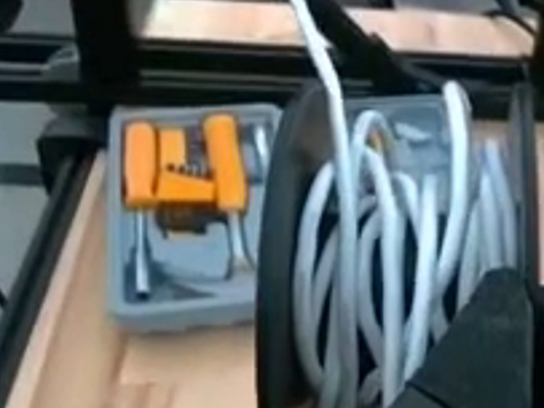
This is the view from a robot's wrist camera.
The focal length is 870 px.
depth reading for the spot at (81, 288) (m): 0.55
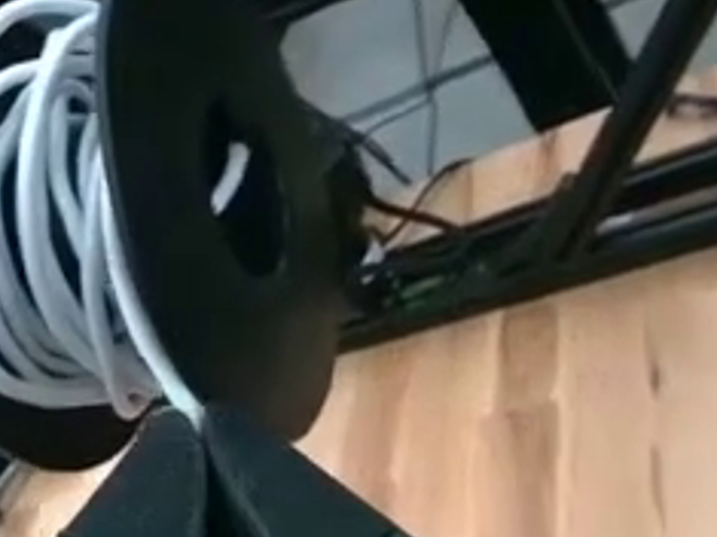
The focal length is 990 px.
depth reading for the spot at (538, 340) (m): 0.62
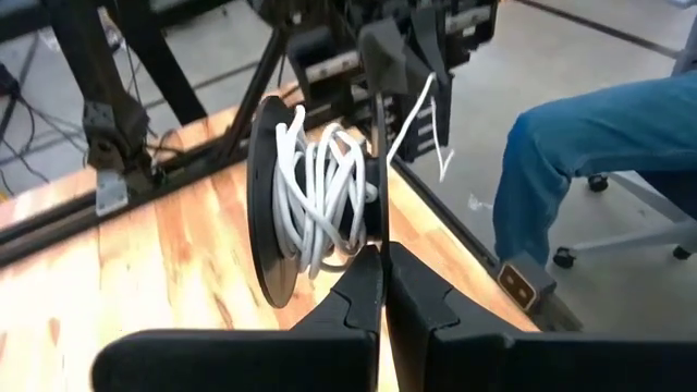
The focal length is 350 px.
depth reading for the spot at (68, 257) (m): 0.54
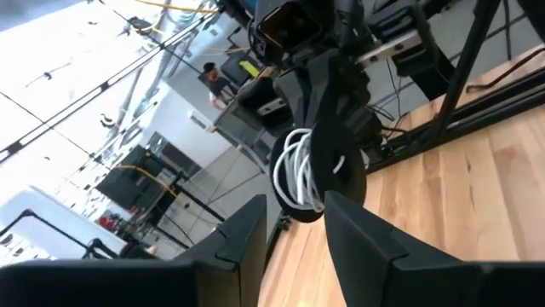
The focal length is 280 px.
depth reading for the spot at (375, 25) (m): 0.21
